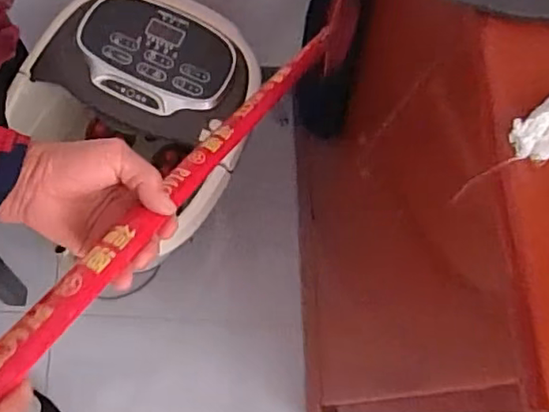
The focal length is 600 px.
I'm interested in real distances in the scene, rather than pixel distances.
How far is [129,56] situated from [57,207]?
1.734 ft

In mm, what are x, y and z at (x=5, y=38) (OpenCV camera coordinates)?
(-340, -212, 716)

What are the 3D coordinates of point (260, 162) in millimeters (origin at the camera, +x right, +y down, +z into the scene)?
(-39, -96, 1339)

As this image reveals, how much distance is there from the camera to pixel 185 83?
2.862 ft

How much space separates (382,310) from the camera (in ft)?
3.388

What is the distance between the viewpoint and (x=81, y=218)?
416 millimetres

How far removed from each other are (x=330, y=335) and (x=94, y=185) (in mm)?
730

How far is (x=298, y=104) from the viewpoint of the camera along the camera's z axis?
105.8 centimetres

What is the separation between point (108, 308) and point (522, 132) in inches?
32.28

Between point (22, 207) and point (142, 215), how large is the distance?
82 millimetres

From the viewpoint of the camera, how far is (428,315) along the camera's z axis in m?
0.999

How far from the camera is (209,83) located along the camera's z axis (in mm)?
876

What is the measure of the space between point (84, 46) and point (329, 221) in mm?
515

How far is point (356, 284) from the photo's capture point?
106.2 cm

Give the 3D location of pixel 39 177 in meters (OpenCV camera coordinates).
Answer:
(-0.158, -0.019, 0.382)

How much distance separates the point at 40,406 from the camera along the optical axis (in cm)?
96.5

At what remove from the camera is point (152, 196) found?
1.302ft
